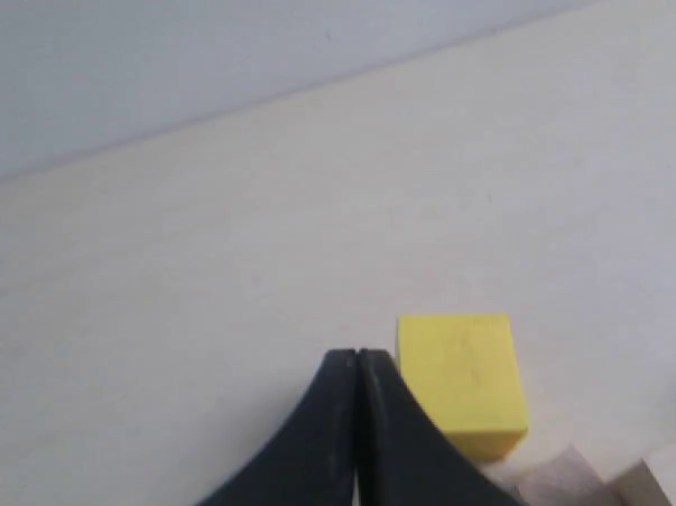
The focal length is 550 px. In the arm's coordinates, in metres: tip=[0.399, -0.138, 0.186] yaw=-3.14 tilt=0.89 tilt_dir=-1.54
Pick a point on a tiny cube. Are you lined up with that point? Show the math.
Tiny cube: pixel (456, 358)
Going straight down, the gripper lands at: (370, 500)
Offset right in the image ≈ 0.045 m
Offset up in the image ≈ 0.059 m
Image right, in the arm's axes = (cos(yaw), sin(yaw)) = (cos(-3.14), sin(-3.14)) = (-1.000, -0.002)
Image up, in the arm's axes = (-sin(yaw), cos(yaw)) = (0.002, -1.000)
Move = offset right × image right + offset up × image up = 0.045 × (-1.000, -0.002) + 0.059 × (0.002, -1.000) = (-0.045, -0.059) m
New position = tip + move = (0.399, -0.138) + (-0.045, -0.059) = (0.354, -0.197) m
Distance to move = √((-0.045)² + (-0.059)²) = 0.074 m
Lined up (within 0.02 m)? 0.074 ≥ 0.02, so no
